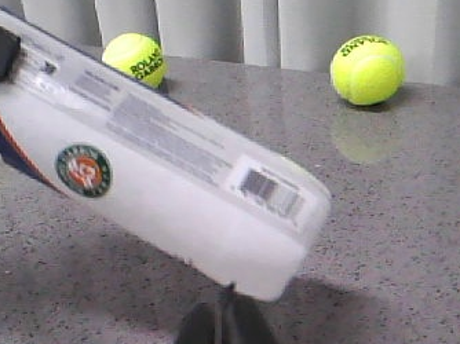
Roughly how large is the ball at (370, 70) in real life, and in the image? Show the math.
Actual size ≈ 6.7 cm
Opposite edges: (331, 70), (402, 70)
Apparent size = 402 - 331 = 71 px
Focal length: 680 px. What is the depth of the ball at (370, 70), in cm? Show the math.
Depth = focal length · actual size / apparent size = 680 · 6.7 / 71 = 64.2 cm
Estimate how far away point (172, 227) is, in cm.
32.4
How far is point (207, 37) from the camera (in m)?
0.832
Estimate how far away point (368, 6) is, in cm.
73.1
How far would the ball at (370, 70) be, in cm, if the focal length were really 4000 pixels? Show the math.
Depth = focal length · actual size / apparent size = 4000 · 6.7 / 71 = 377.5 cm
